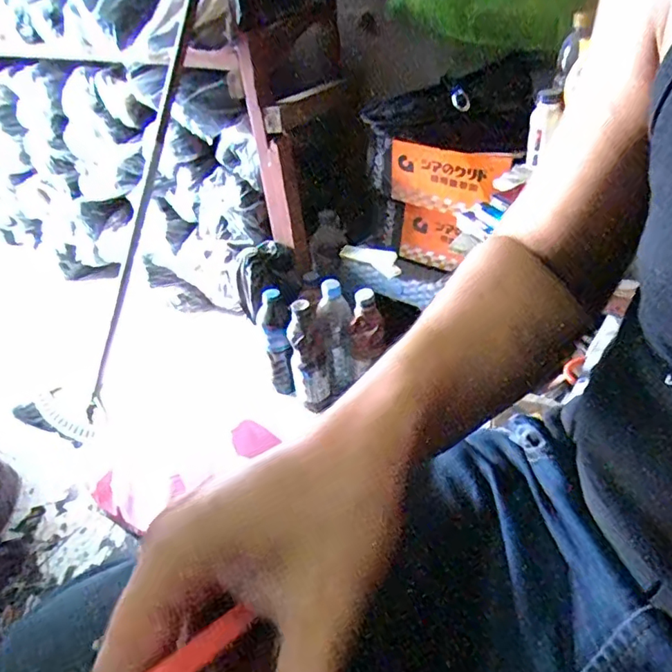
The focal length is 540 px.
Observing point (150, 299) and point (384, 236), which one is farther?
point (150, 299)

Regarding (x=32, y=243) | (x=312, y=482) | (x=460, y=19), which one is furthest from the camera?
(x=32, y=243)

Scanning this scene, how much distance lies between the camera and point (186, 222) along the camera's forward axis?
110.4 cm

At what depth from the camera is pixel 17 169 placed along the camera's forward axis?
127.4cm

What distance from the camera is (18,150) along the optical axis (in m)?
1.22

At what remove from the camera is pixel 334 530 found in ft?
0.60

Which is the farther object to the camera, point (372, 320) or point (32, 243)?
point (32, 243)

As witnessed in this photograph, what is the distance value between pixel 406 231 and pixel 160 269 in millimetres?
578

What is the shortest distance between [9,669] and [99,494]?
0.779 feet

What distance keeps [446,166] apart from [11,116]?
0.95m

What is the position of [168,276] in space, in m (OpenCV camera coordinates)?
(-0.375, -0.134, 1.212)

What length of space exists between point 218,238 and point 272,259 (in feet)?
0.42

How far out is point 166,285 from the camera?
1.22m

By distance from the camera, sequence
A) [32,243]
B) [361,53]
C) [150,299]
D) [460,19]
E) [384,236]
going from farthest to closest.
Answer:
[32,243] → [150,299] → [384,236] → [361,53] → [460,19]

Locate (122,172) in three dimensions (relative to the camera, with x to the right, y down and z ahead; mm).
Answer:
(-421, -321, 1064)

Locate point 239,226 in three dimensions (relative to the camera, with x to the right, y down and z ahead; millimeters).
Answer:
(-180, -204, 1010)

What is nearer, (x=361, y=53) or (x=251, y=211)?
(x=361, y=53)

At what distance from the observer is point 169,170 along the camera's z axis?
3.287ft

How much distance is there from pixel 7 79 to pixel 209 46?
0.56 m

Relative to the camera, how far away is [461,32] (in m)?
0.77

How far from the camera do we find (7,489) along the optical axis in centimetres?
86.7

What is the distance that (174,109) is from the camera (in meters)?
0.84

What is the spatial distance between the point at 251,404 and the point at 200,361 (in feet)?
0.51
